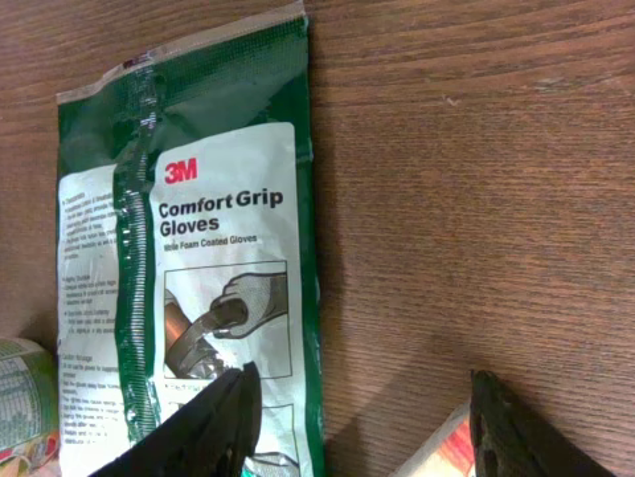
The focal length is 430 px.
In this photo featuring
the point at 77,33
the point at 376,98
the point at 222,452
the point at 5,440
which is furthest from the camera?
the point at 77,33

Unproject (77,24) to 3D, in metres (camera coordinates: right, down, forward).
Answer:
(-0.120, -0.108, 0.225)

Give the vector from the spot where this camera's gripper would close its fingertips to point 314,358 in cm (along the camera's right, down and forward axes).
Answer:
(-0.9, 0.5, 4.9)

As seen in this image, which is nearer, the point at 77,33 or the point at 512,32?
the point at 512,32

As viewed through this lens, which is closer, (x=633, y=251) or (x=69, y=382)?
(x=633, y=251)

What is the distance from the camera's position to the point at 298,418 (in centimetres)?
14.2

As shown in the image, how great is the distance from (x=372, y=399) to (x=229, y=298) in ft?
0.197

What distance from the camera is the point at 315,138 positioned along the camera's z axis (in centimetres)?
15.9

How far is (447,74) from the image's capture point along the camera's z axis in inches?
5.41

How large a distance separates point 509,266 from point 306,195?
7.1 centimetres

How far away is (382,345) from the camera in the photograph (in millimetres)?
145

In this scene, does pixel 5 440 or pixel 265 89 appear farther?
pixel 5 440

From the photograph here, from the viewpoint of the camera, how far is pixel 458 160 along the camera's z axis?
13.5cm

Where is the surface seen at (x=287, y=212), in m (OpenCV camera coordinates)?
(-0.010, -0.009, 0.149)

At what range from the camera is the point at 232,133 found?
6.38 inches

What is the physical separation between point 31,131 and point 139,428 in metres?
0.170

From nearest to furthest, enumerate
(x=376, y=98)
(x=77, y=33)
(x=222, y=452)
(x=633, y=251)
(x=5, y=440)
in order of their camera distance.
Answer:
(x=222, y=452), (x=633, y=251), (x=376, y=98), (x=5, y=440), (x=77, y=33)

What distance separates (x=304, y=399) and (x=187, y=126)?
0.366 ft

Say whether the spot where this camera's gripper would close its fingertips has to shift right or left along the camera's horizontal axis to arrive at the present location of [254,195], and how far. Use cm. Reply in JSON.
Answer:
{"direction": "left", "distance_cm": 2.9}

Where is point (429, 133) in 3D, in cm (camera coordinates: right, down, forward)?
(3.7, -3.5, 14.0)

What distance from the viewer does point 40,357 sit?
0.216m

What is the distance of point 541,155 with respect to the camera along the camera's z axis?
0.123 metres

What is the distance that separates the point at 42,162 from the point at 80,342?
0.103 meters

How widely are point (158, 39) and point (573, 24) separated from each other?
0.169 metres

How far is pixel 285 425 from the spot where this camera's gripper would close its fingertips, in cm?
5.8

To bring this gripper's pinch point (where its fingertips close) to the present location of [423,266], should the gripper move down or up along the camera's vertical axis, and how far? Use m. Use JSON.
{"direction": "up", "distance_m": 0.025}

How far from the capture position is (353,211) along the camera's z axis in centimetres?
15.1
